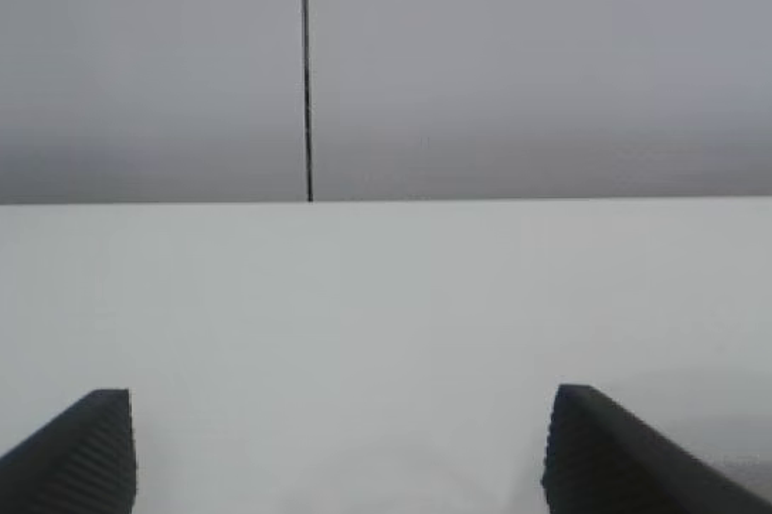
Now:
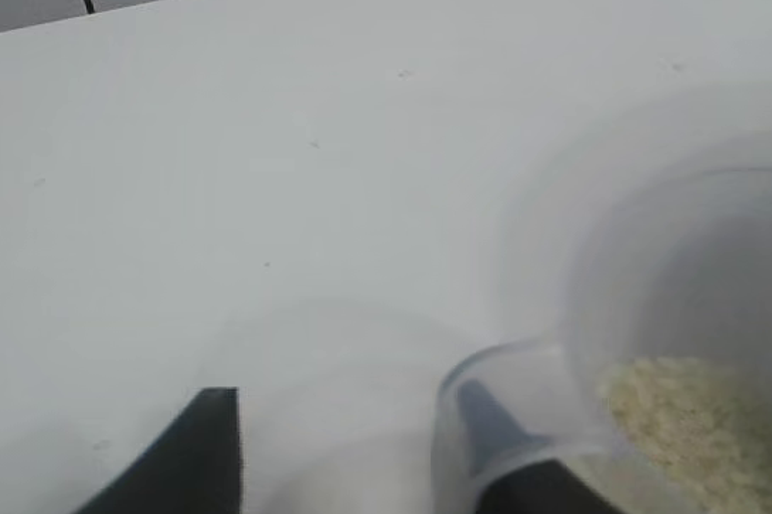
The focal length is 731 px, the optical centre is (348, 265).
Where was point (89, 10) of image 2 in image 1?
[315, 185]
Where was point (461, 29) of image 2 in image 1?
[573, 269]
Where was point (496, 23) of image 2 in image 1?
[601, 270]
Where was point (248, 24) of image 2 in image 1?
[419, 230]
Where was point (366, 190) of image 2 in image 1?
[463, 377]
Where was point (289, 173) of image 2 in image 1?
[415, 351]
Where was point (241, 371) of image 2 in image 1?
[346, 480]
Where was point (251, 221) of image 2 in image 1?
[380, 379]
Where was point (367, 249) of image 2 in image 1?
[451, 421]
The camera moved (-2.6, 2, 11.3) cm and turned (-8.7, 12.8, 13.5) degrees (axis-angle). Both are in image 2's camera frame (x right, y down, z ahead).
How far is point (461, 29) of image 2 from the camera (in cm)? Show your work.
Match in image 1: (573, 269)
Lens distortion: small
With the camera's turn undone = (573, 269) rotated by (8.7, -12.8, -13.5) degrees = (388, 127)
Shift in y = 127 - 29 = 98 px
Pixels from centre = 127 - 265 = -138 px
Depth = (focal length * move down - pixels from centre * move ahead) / shift = (731 * 2 - (-138) * 11.3) / 98 = (1462 - (-1559.4)) / 98 = 3021.4 / 98 = 30.8 cm
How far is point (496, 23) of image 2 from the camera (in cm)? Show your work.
Match in image 1: (601, 270)
Lens distortion: small
With the camera's turn undone = (601, 270) rotated by (8.7, -12.8, -13.5) degrees = (414, 123)
Shift in y = 123 - 23 = 100 px
Pixels from centre = 123 - 265 = -142 px
Depth = (focal length * move down - pixels from centre * move ahead) / shift = (731 * 2 - (-142) * 11.3) / 100 = (1462 - (-1604.6)) / 100 = 3066.6 / 100 = 30.7 cm
